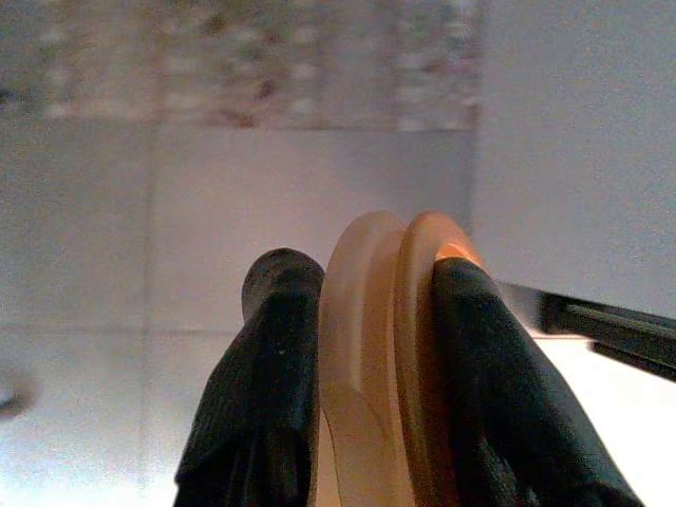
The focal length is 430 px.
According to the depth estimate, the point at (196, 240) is 62.6 centimeters from the camera.
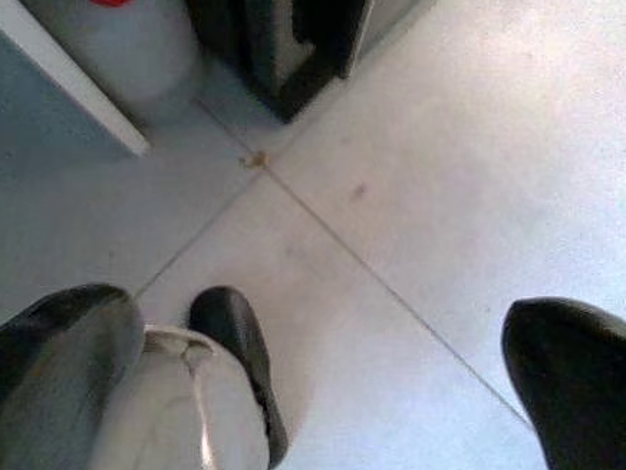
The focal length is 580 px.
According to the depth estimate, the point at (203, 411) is 26.9 centimeters from the camera.
